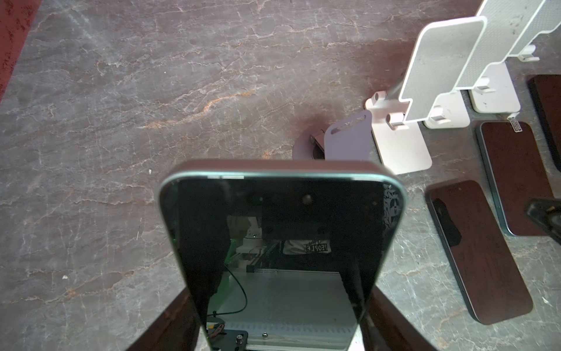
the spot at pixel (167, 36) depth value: 326 mm
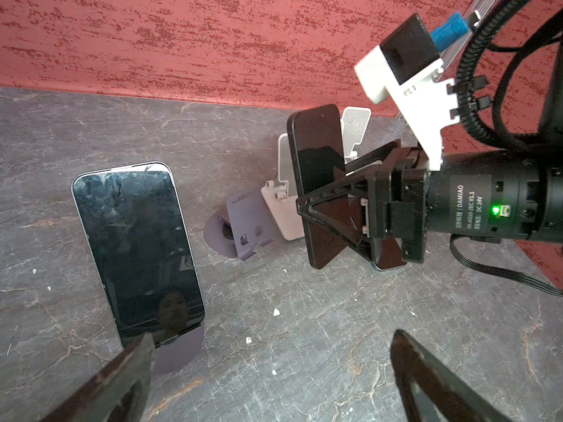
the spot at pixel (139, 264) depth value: 195 mm
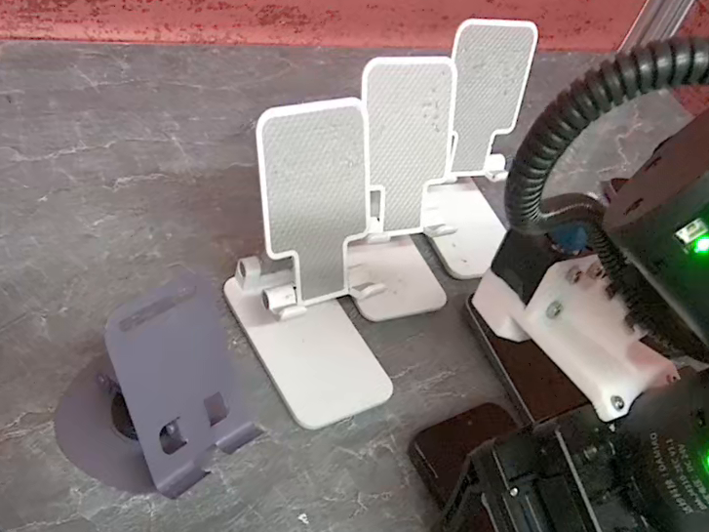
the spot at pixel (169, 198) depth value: 456 mm
